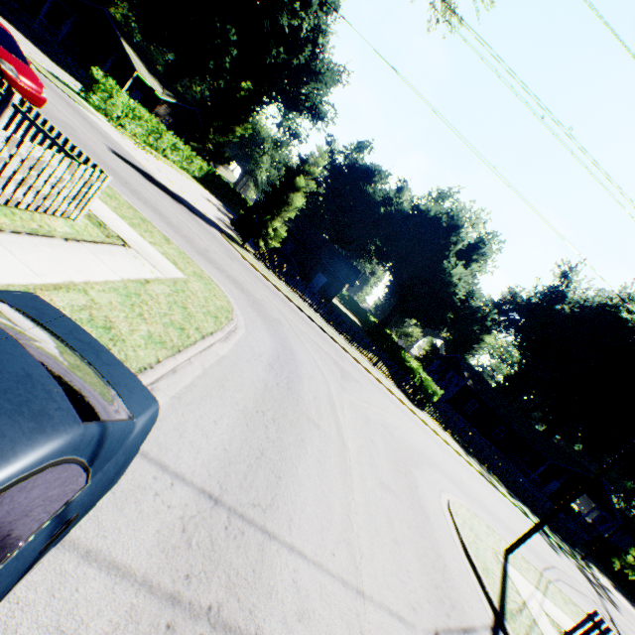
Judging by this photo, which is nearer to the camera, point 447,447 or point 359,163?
point 447,447

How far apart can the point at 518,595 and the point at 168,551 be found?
34.3 feet

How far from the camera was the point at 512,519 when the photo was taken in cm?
1728

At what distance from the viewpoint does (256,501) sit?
4.49m

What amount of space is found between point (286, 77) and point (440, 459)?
5208 centimetres

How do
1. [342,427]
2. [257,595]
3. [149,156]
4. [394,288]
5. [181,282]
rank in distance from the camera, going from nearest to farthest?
[257,595]
[181,282]
[342,427]
[149,156]
[394,288]

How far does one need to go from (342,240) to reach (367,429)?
176 ft

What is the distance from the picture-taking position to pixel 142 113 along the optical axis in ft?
87.6

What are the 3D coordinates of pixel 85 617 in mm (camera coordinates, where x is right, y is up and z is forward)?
(-1709, -2214, 2342)

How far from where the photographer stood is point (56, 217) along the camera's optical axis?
6.65 m

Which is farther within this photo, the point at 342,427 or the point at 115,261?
the point at 342,427

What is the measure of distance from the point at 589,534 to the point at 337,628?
51.7 metres

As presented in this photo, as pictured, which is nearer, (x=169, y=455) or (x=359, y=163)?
(x=169, y=455)

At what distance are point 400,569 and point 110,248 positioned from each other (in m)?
8.80

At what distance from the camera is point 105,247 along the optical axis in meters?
7.02

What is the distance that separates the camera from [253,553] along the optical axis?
3797 millimetres

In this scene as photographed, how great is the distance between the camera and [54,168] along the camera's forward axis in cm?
577

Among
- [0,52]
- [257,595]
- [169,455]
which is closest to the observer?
[257,595]

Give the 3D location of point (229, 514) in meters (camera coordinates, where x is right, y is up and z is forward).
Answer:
(-1.10, -2.47, 3.99)

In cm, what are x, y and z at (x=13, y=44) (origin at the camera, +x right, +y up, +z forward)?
(-1045, 940, 1091)

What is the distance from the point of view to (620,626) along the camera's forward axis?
15984 millimetres

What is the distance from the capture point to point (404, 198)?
46375 mm

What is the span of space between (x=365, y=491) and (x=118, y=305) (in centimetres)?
639
